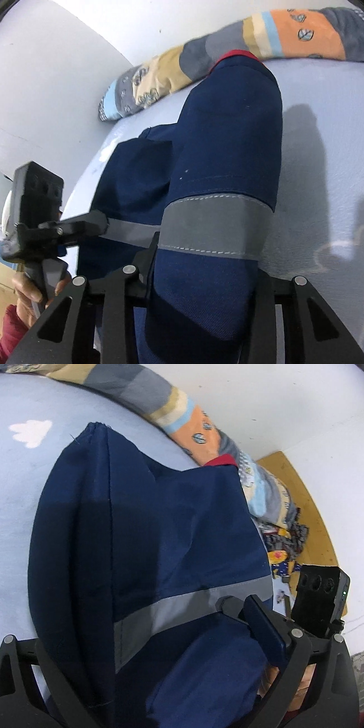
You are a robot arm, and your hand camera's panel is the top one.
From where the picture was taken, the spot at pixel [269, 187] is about 3.9 inches away.
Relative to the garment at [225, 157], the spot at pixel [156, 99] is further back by 22.4 inches.
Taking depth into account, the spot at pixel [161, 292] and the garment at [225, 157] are 3.4 inches apart.
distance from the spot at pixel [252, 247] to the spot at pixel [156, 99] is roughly 28.4 inches
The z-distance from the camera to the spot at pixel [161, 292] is 2.9 inches.
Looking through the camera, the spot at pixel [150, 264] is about 3.5 inches away.
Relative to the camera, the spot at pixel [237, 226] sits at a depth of 3.4 inches.
